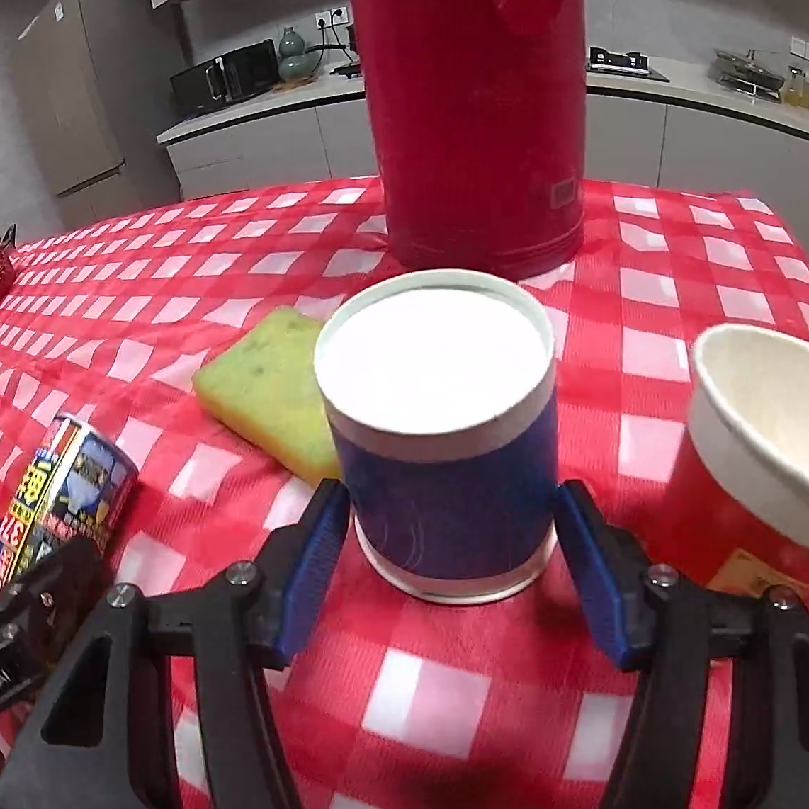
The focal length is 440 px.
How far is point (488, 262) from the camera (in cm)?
23.1
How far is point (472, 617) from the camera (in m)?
0.12
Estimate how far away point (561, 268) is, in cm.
24.2
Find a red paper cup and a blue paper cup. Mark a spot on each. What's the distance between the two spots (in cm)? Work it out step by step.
Red paper cup: pixel (761, 490), depth ≈ 6.3 cm
Blue paper cup: pixel (435, 369), depth ≈ 9.9 cm
Offset across the image ≈ 6.5 cm
Depth offset = 9.9 - 6.3 = 3.6 cm
Straight-line distance = sqrt(offset across the image^2 + depth offset^2) = sqrt(6.5^2 + 3.6^2) = 7.4 cm
